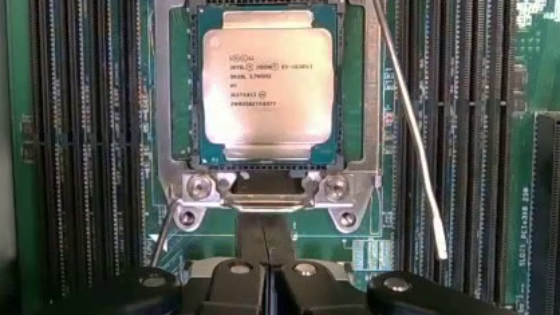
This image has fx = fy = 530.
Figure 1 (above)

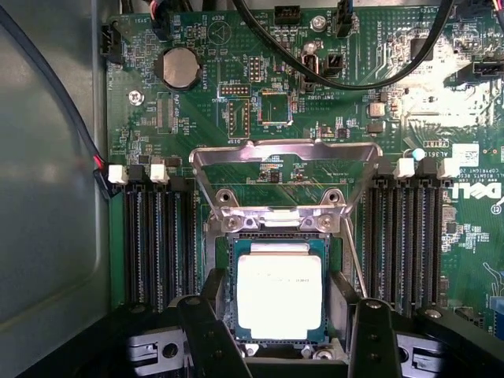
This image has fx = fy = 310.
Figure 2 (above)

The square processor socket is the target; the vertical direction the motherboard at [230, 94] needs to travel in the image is down.
